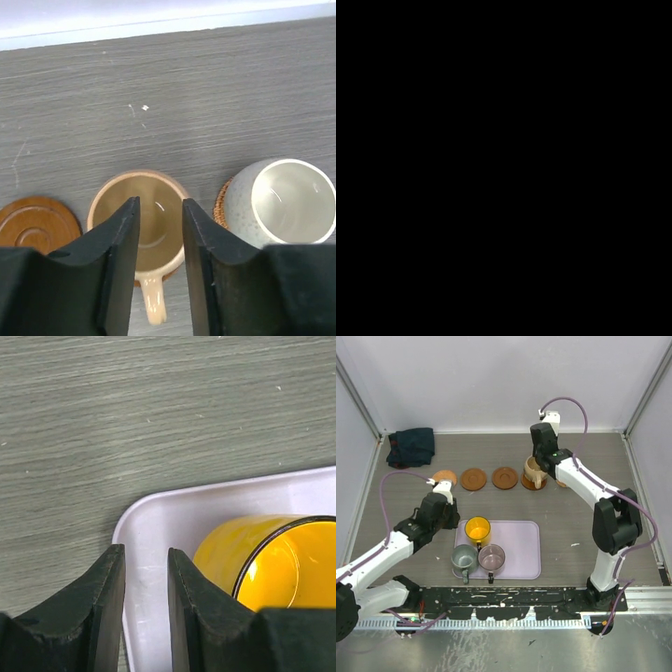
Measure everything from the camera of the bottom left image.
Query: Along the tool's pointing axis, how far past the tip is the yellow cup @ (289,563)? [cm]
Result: Approximately 4.7 cm.
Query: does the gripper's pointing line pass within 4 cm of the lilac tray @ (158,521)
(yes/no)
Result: No.
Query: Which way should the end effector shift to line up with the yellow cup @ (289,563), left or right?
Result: Right.
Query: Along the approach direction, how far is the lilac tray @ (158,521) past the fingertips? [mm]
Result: Approximately 65 mm.
